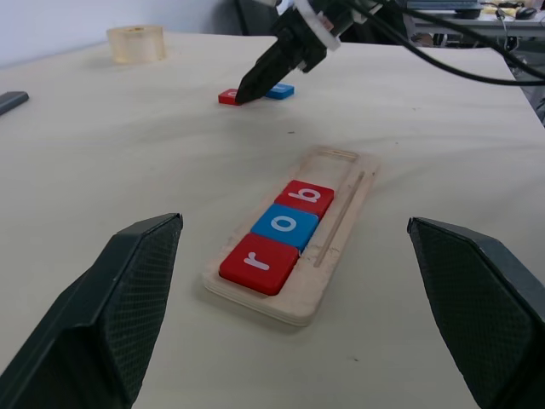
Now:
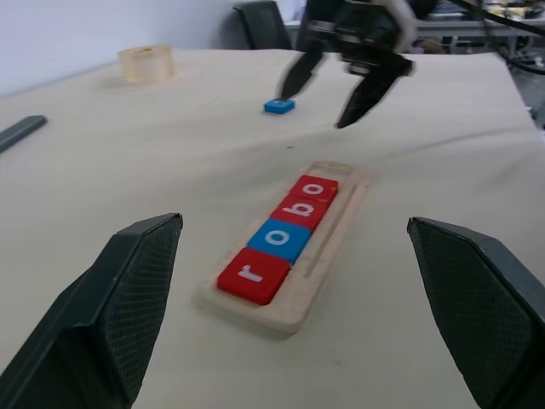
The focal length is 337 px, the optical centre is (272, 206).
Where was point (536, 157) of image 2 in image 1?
[542, 150]
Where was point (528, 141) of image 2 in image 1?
[532, 135]
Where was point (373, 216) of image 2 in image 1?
[381, 205]
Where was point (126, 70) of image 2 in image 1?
[115, 48]
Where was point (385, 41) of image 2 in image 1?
moved
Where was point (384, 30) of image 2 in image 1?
moved
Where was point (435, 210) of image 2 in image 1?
[445, 200]
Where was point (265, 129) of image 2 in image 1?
[264, 114]
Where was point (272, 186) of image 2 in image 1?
[274, 171]
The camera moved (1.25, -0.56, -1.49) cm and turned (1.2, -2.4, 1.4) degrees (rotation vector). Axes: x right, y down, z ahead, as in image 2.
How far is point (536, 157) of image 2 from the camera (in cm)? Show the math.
In image 1: (542, 150)
Lens distortion: small
Without the rotation = (542, 150) rotated by (-1.2, 2.4, -1.4) degrees = (564, 148)
Shift in x = 564 - 536 = 28 px
Pixels from centre = 564 - 272 = 292 px
Depth = (focal length * move right - pixels from centre * move ahead) / shift = (337 * 1.25 - 292 * (-1.49)) / 28 = (421.25 - (-435.08)) / 28 = 856.33 / 28 = 30.6 cm
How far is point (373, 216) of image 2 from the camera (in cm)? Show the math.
In image 1: (381, 205)
Lens distortion: small
Without the rotation = (381, 205) rotated by (-1.2, 2.4, -1.4) degrees = (397, 209)
Shift in x = 397 - 373 = 24 px
Pixels from centre = 397 - 272 = 125 px
Depth = (focal length * move right - pixels from centre * move ahead) / shift = (337 * 1.25 - 125 * (-1.49)) / 24 = (421.25 - (-186.25)) / 24 = 607.5 / 24 = 25.3 cm
